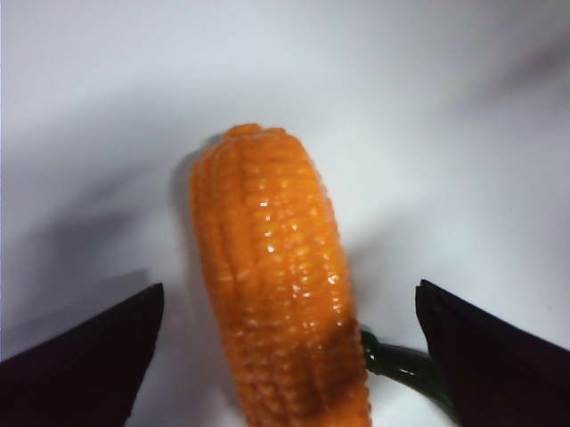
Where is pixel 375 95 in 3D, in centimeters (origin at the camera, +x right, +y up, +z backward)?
(4.0, 5.7, -19.6)

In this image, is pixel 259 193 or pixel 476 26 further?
pixel 476 26

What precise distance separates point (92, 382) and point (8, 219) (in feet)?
0.41

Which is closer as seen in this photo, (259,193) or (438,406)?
(438,406)

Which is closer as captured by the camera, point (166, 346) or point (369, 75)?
point (166, 346)

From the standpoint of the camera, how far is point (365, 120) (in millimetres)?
193

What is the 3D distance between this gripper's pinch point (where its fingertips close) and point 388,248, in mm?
70

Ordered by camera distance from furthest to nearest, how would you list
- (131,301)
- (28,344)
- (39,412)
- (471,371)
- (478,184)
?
(478,184), (28,344), (131,301), (471,371), (39,412)

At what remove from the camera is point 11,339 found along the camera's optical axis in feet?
0.52

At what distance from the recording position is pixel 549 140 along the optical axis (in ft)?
0.66

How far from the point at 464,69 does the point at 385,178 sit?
69mm

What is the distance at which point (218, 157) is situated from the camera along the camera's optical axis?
0.420 feet

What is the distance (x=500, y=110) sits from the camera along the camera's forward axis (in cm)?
20.0

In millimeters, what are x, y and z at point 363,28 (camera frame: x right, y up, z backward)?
(36, 92, -201)

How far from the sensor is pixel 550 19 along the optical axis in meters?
0.21

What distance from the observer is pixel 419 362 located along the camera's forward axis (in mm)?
105

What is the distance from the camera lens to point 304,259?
0.387 ft

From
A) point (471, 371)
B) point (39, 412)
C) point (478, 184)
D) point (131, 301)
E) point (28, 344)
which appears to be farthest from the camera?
point (478, 184)

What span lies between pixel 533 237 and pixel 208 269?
0.16m

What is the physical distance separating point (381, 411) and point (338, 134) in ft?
0.40

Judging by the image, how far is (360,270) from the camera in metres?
0.18

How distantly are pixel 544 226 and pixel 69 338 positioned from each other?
0.20 metres

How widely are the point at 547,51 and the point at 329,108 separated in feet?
0.39

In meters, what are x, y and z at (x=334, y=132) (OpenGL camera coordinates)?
(0.020, 0.039, -0.191)

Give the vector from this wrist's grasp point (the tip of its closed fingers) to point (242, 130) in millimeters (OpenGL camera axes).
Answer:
(-17, 56, -8)

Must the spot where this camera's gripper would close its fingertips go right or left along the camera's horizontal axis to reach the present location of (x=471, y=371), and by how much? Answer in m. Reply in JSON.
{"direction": "right", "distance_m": 0.039}

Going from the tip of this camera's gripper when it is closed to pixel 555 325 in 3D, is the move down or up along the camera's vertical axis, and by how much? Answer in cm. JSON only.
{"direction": "down", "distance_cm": 2.5}
